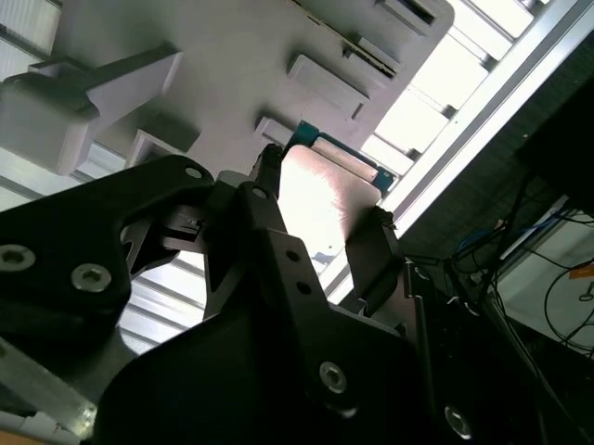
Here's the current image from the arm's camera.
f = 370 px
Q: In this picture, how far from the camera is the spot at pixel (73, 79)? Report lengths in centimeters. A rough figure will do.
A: It's about 15 cm away.
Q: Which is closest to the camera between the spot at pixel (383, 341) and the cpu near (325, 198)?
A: It's the spot at pixel (383, 341).
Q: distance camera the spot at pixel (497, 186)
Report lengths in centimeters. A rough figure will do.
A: Depth: 121 cm.
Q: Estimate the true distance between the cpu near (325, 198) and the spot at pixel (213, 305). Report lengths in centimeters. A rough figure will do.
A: About 7 cm.
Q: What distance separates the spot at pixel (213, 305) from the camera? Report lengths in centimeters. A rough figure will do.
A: It's 10 cm away.
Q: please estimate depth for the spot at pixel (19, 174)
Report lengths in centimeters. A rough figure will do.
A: About 30 cm.
